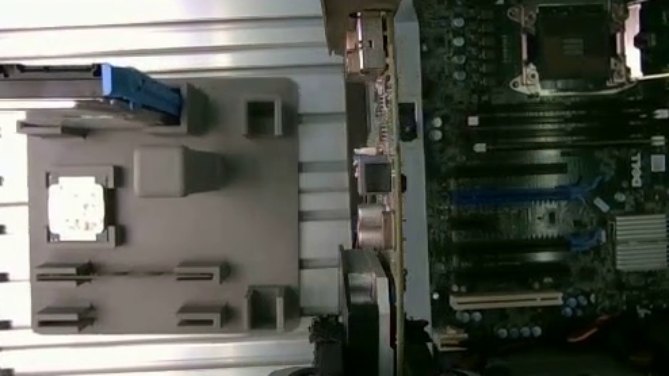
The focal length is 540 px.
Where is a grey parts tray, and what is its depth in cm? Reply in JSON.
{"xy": [165, 229], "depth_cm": 43.3}
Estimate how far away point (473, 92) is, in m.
0.419
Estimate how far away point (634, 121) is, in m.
0.422
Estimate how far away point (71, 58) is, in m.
0.435
